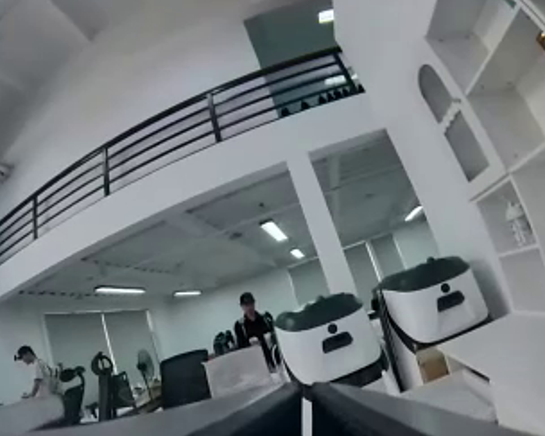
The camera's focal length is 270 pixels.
Q1. Camera distance of the spot at pixel column 246, row 119? Tell me briefly.
A1. Its depth is about 3.01m.

Q2. Does the spot at pixel column 140, row 29 fall at a range of less than 7m from the camera?
A2. yes

Q3. From this vantage point, how far off is the spot at pixel column 217, row 18? Tell me briefly.
A3. The spot at pixel column 217, row 18 sits about 3.60m away.

